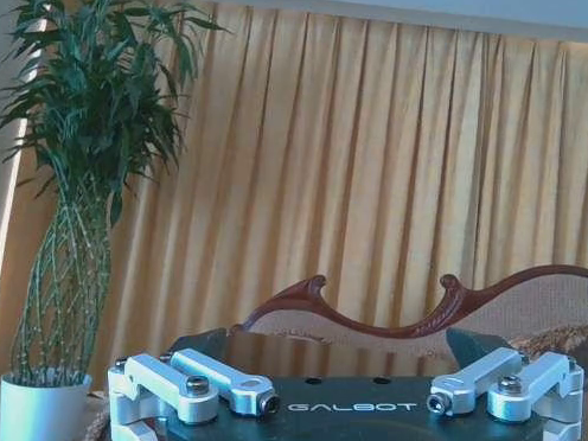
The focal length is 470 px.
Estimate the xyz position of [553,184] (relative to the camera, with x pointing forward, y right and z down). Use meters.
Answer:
(2.486, 1.416, -0.198)

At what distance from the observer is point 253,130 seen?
264.6cm

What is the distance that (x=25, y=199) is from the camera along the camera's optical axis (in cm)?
267.1

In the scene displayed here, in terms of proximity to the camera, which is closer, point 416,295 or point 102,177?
point 102,177

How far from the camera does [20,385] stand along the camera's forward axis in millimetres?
1840

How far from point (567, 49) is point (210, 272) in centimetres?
237.2

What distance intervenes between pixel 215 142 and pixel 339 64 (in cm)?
83.0

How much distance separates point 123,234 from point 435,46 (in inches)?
80.13

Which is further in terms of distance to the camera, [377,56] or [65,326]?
[377,56]

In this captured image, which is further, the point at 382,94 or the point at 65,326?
the point at 382,94

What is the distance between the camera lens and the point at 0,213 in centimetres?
262.6

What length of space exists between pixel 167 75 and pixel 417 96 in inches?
52.68

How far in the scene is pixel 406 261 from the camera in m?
2.503

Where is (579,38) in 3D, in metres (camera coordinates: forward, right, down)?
(2.515, 1.578, -1.009)

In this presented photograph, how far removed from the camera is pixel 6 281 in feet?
8.666

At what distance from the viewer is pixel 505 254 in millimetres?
2523

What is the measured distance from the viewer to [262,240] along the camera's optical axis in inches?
102.08

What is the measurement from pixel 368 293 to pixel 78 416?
1.469m

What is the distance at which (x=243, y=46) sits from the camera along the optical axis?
269.3 centimetres

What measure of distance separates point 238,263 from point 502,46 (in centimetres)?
192.3

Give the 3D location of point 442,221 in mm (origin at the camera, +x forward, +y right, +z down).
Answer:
(2474, 799, 3)
